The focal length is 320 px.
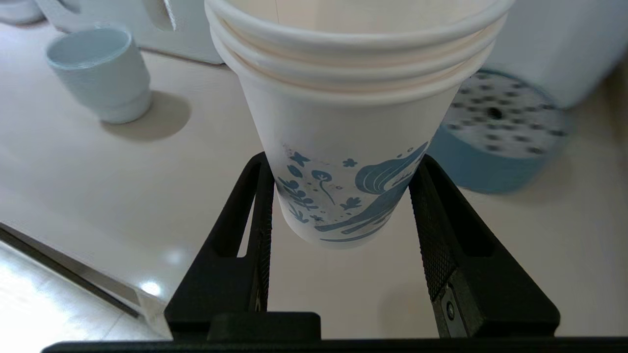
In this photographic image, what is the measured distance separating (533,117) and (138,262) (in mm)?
368

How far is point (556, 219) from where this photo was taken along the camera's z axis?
0.286 metres

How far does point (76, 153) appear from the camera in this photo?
1.094 feet

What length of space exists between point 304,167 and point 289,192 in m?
0.024

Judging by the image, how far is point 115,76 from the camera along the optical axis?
0.307m

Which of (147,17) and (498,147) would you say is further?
(147,17)

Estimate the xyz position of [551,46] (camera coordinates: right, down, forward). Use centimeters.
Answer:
(21.4, -11.8, 29.5)

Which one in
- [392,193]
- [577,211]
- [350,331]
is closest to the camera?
[392,193]

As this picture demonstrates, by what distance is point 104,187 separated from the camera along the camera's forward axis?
30.7cm

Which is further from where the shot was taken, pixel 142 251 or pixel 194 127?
pixel 194 127

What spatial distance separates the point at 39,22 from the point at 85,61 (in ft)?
0.875

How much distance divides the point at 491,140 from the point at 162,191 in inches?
11.90

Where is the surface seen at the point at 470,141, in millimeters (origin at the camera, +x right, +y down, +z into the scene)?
(133, -30, 280)

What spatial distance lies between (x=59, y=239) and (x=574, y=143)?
0.505 metres

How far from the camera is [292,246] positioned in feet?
0.888

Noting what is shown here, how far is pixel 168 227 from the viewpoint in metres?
0.280

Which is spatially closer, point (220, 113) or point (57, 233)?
point (57, 233)

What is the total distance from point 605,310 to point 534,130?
14.9cm

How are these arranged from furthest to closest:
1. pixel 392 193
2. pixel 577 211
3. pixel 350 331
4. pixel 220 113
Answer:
pixel 220 113 → pixel 577 211 → pixel 350 331 → pixel 392 193

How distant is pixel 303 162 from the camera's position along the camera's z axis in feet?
0.324

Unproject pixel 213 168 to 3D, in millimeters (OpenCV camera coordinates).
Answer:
(-103, -7, 321)

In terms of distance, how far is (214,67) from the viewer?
0.424 m

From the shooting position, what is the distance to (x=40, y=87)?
0.401 metres
